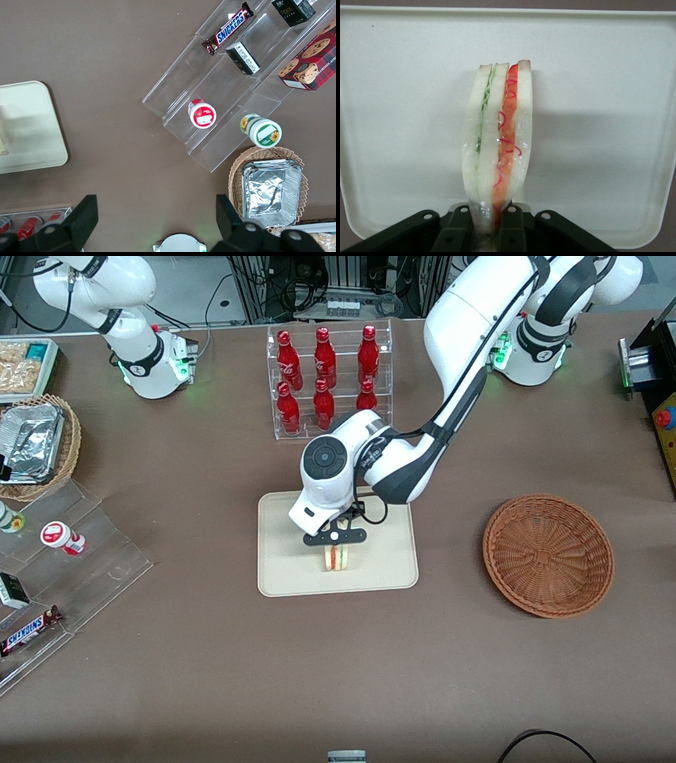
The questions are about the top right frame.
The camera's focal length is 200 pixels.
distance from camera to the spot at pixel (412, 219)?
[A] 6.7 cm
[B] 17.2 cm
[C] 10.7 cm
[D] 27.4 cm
C
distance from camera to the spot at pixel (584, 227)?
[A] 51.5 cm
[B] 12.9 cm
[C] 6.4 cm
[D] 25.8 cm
D
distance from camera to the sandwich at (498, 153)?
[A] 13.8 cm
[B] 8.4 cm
A
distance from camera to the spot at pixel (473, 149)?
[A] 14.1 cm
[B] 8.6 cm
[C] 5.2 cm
A
